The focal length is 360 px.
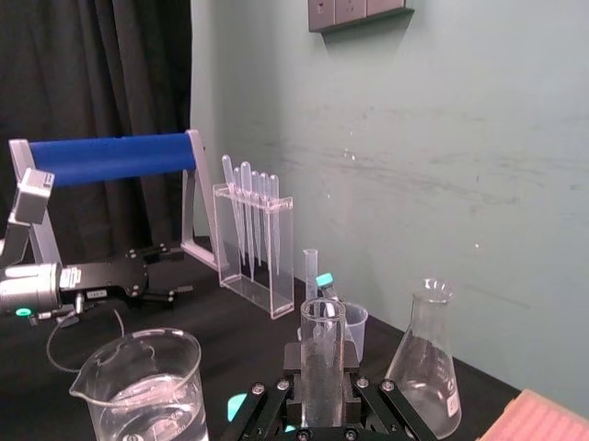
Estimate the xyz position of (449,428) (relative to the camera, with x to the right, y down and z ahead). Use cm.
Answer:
(14.8, 19.9, 35.1)

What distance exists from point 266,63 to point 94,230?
720mm

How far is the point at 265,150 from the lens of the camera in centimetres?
114.4

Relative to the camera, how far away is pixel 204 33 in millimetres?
1278

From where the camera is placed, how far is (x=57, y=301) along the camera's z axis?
0.410 metres

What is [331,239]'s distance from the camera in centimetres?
99.0

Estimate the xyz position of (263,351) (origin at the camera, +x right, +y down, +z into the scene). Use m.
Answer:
(-0.047, 0.170, 0.491)

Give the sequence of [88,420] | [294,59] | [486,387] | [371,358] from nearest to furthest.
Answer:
1. [88,420]
2. [486,387]
3. [371,358]
4. [294,59]

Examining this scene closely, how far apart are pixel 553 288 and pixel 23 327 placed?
844mm

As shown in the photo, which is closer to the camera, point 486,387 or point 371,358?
point 486,387

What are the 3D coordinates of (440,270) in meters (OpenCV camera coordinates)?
(0.295, 0.092, 0.749)

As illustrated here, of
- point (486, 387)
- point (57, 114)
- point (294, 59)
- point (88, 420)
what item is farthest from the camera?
point (57, 114)

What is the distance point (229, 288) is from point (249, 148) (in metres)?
0.667

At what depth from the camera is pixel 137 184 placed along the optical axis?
3.512 feet

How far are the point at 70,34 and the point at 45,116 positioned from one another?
250mm

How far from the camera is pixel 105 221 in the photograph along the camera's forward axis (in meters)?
1.095

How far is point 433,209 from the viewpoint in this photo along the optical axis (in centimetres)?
73.3

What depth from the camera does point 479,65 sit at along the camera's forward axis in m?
0.609

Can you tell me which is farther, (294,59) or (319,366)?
(294,59)

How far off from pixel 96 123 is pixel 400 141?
32.71 inches

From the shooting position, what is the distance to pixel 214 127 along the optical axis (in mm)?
1362

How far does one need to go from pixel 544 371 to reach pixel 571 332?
9.6 centimetres

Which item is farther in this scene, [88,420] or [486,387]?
[486,387]
